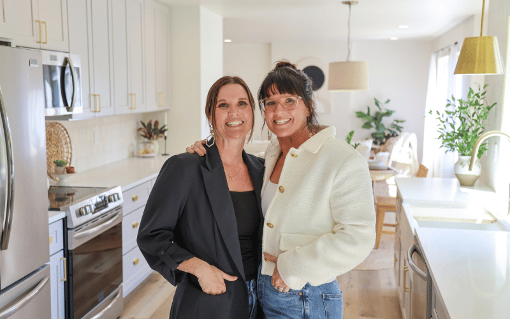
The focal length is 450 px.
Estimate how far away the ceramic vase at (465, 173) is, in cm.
342.0
